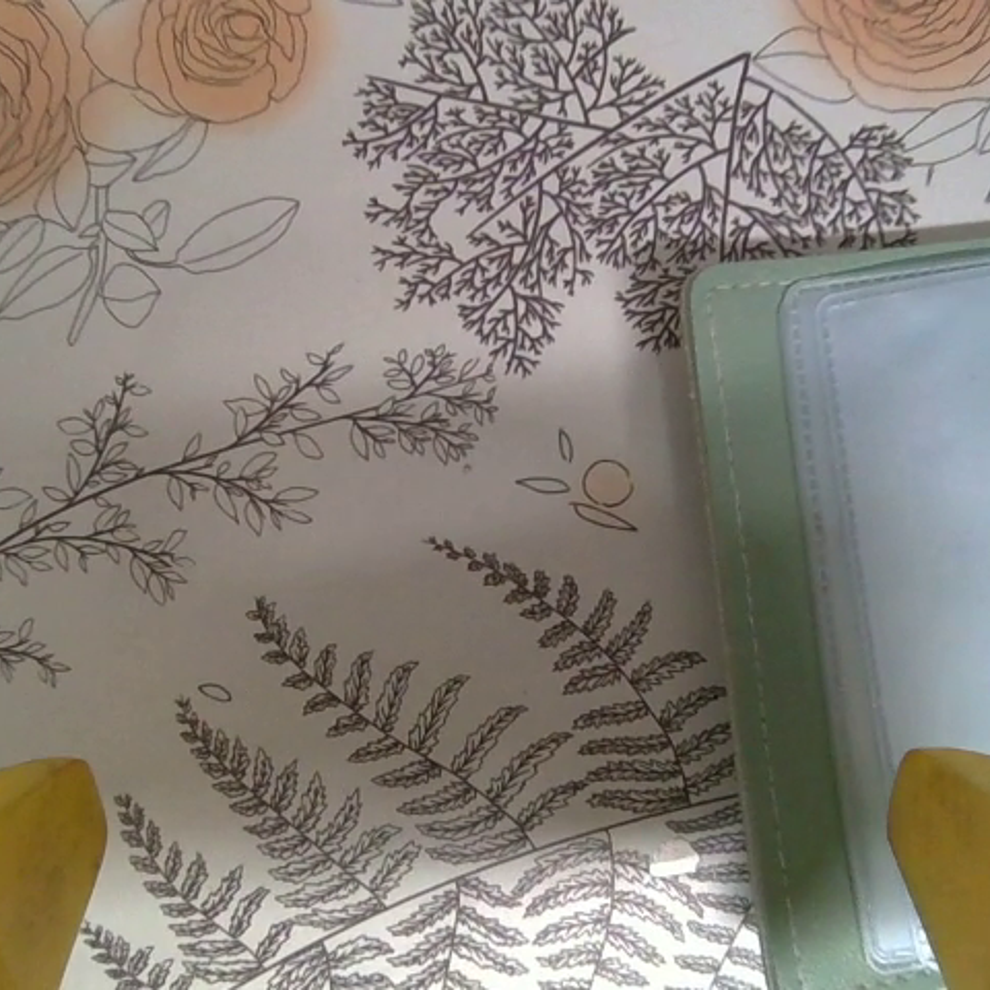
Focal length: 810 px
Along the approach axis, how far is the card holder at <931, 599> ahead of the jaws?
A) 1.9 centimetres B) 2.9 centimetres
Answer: B
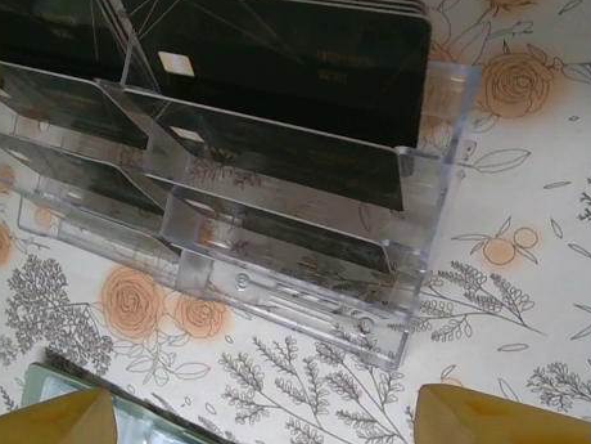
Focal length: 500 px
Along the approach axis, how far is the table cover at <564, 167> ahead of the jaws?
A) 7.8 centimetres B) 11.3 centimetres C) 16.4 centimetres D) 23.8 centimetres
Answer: B
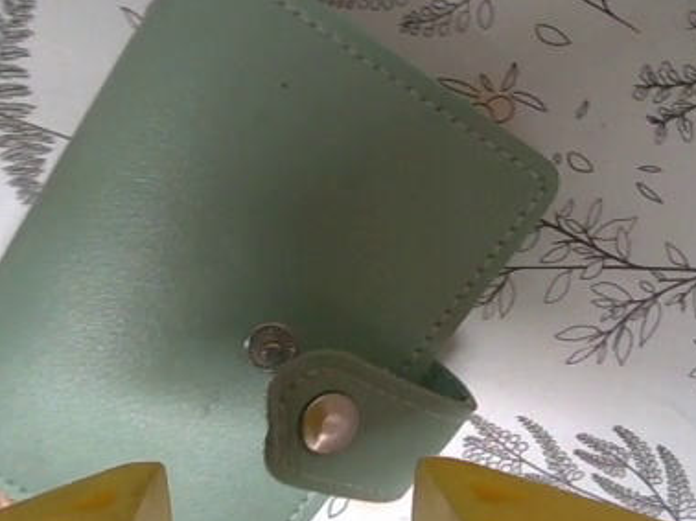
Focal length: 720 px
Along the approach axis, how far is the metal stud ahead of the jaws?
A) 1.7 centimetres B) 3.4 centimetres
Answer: B
